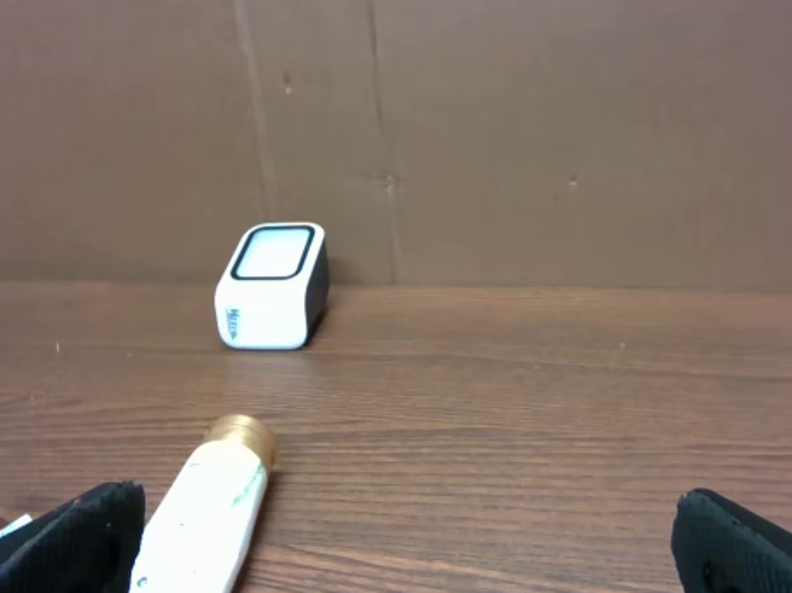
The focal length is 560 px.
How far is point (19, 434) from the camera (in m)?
0.442
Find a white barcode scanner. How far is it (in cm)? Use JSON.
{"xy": [272, 286], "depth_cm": 52.3}
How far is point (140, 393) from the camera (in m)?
0.486
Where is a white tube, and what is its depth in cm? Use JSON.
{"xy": [203, 519], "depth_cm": 30.0}
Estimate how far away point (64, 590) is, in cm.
7.7
